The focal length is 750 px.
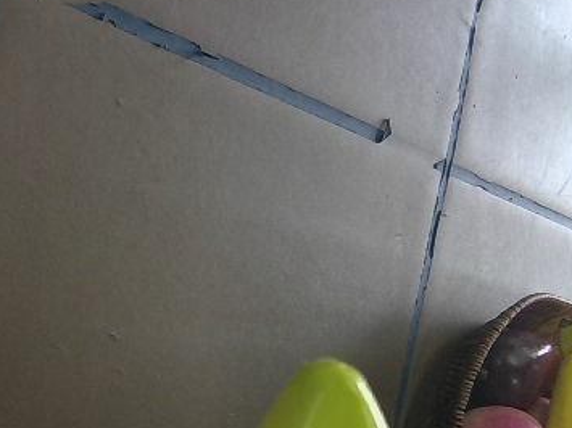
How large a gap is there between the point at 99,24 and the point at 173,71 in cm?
5.1

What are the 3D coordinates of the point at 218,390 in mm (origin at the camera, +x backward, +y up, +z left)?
(-457, -109, 42)

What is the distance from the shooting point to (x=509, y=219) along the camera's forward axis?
0.704 m

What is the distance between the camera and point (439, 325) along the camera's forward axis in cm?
63.4

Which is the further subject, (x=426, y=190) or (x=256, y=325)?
(x=426, y=190)

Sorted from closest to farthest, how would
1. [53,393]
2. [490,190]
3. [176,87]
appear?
1. [53,393]
2. [176,87]
3. [490,190]

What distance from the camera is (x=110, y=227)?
39.2 centimetres

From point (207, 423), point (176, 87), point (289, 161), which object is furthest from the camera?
point (289, 161)

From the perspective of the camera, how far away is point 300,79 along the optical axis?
48.8 centimetres

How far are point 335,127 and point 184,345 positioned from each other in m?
0.184

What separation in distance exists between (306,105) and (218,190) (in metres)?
0.092

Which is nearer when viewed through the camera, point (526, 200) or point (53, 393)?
point (53, 393)

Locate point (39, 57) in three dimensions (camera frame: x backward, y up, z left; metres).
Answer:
(-0.356, 0.075, 0.118)

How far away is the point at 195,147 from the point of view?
430 mm

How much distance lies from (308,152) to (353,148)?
46mm

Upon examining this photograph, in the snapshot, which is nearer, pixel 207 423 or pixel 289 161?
pixel 207 423

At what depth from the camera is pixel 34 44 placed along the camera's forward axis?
0.353 metres

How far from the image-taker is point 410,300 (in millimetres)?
600

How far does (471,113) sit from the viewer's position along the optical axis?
0.639m

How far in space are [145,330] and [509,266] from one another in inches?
16.31

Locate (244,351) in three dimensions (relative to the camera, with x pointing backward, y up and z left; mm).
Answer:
(-471, -87, 26)

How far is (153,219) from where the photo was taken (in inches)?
16.20

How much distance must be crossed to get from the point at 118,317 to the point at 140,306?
16 millimetres
